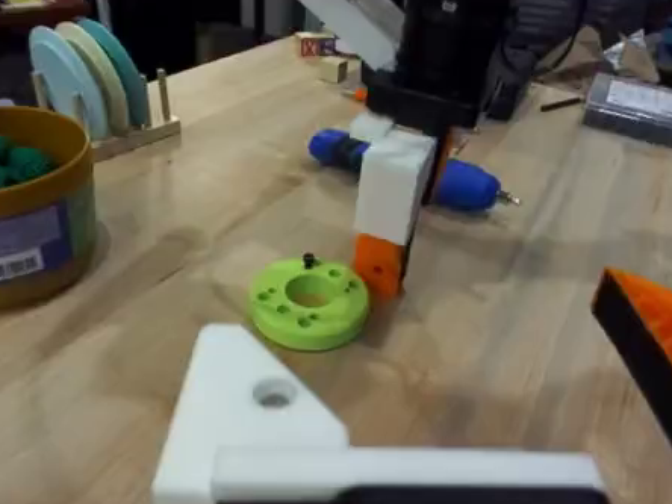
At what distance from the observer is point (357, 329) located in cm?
39.6

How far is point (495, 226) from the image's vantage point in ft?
1.78

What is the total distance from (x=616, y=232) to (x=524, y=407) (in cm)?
27.9

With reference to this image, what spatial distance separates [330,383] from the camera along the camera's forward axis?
0.36 m

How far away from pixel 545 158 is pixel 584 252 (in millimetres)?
203

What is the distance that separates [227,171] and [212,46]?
63.98 inches

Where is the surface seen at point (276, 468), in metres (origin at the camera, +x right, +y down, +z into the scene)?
(-0.011, 0.040, 0.102)

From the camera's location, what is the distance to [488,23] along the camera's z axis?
0.981ft

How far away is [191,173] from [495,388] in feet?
1.21

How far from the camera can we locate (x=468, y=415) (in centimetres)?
35.2

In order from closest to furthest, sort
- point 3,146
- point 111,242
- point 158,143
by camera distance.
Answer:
point 3,146, point 111,242, point 158,143

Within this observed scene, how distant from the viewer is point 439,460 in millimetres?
104

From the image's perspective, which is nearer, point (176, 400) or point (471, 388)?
point (176, 400)

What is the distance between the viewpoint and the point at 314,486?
10.1cm

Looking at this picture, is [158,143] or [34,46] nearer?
[34,46]

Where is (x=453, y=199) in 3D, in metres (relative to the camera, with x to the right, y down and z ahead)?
(0.116, -0.052, 0.541)

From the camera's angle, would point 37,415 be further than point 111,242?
No

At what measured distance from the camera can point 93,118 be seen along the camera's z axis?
55.2 cm

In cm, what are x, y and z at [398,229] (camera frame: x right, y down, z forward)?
(3.6, -1.3, 31.6)

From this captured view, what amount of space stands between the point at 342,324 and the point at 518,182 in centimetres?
34.1

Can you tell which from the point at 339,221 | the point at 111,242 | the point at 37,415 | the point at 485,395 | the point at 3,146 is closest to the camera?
the point at 37,415

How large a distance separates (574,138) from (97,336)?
2.114ft

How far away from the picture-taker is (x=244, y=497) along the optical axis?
0.335 feet
